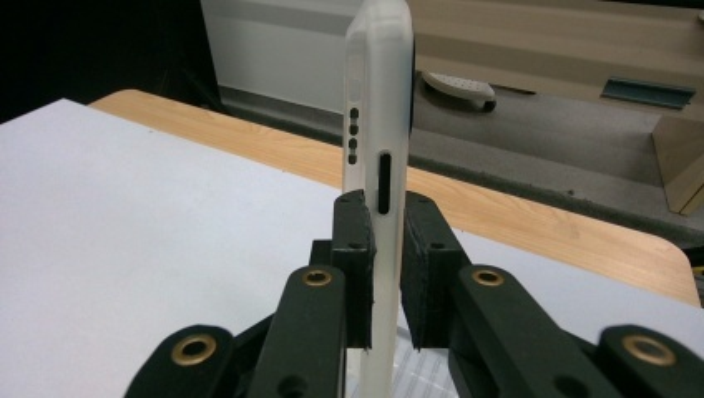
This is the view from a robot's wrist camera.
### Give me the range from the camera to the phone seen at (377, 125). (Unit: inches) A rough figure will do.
3in

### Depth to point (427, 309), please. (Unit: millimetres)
79mm

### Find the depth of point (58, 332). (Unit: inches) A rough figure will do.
10in

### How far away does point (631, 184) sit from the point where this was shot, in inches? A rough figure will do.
52in

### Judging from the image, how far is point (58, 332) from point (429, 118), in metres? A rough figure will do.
1.63m

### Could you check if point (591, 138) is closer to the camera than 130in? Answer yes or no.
yes

